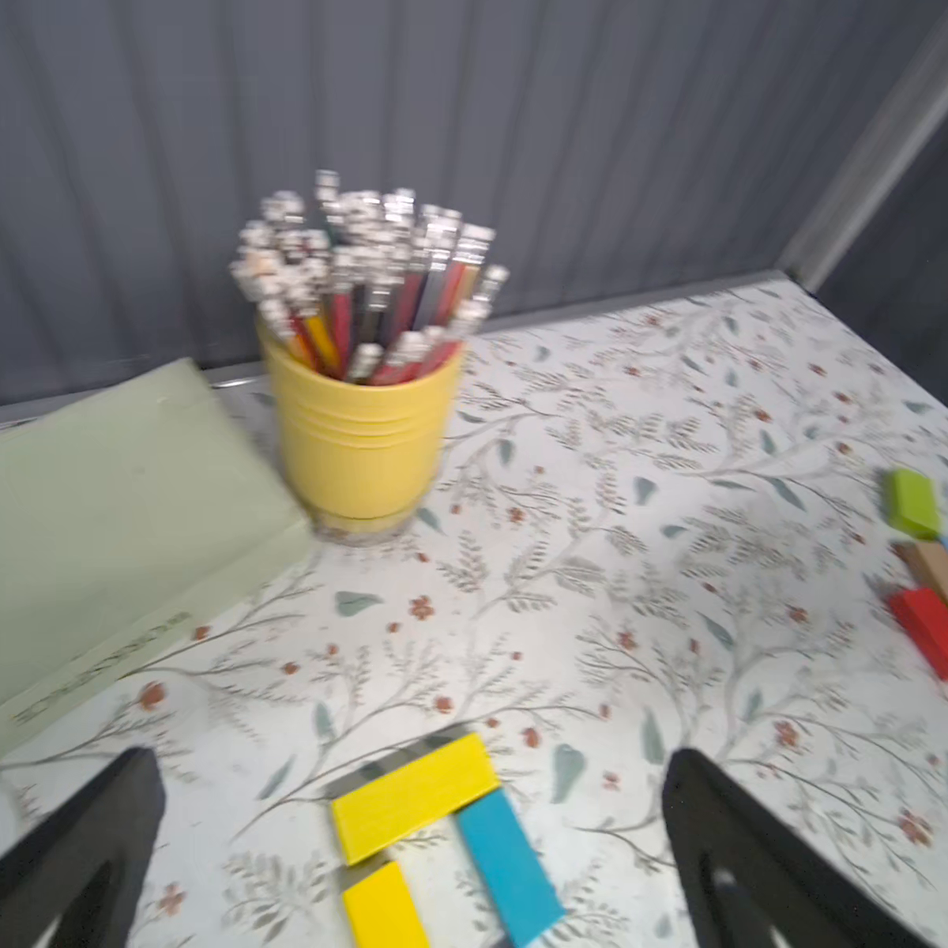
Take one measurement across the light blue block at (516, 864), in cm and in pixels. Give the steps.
Physical size ≈ 2.9 cm
Endpoints: (484, 880), (535, 856)
Size in pixels = sqrt((535 - 484)^2 + (880 - 856)^2) = 56 px
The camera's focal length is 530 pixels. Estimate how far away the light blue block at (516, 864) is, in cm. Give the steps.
Distance = focal length * physical size / size in pixels = 530 * 2.9 / 56 = 27.4 cm
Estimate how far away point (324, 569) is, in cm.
37.4
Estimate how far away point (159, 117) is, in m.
0.352
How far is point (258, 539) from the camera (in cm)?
33.7
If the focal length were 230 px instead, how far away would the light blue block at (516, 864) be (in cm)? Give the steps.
Distance = focal length * physical size / size in pixels = 230 * 2.9 / 56 = 11.9 cm
